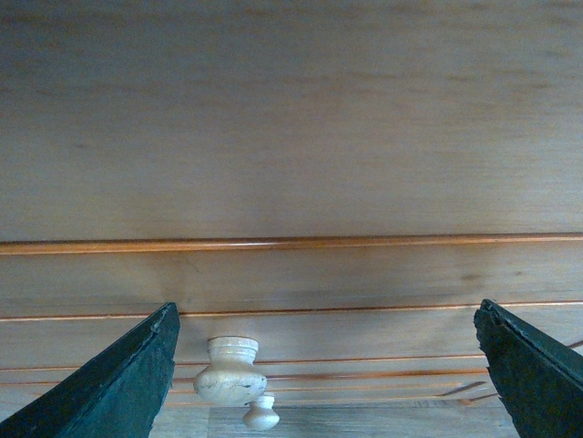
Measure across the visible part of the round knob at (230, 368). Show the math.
Actual size ≈ 2.1 cm
Edges: (230, 337), (230, 405)
Apparent size = 405 - 337 = 68 px
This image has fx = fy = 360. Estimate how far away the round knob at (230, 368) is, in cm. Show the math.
Depth = focal length × actual size / apparent size = 360 × 2.1 / 68 = 11.1 cm
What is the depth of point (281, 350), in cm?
14.1
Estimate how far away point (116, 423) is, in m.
0.071
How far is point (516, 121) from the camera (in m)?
0.050
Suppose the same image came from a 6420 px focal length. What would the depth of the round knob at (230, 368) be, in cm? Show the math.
Depth = focal length × actual size / apparent size = 6420 × 2.1 / 68 = 198.3 cm
